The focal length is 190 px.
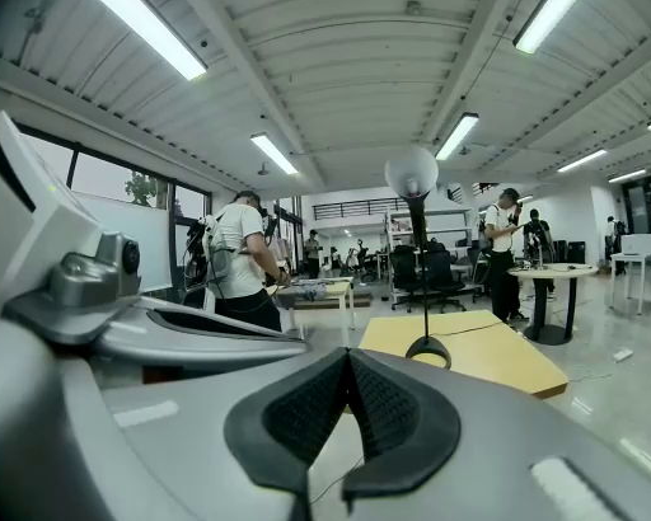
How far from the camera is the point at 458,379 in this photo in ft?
0.20

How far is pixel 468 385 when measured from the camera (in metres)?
0.06

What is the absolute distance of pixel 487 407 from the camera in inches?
1.65

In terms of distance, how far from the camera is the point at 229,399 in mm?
56

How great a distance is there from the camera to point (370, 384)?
0.280 feet

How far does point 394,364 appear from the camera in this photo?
8.6 centimetres

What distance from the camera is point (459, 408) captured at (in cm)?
4.6

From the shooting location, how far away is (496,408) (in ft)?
0.13

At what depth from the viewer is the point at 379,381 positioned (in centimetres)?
7.8
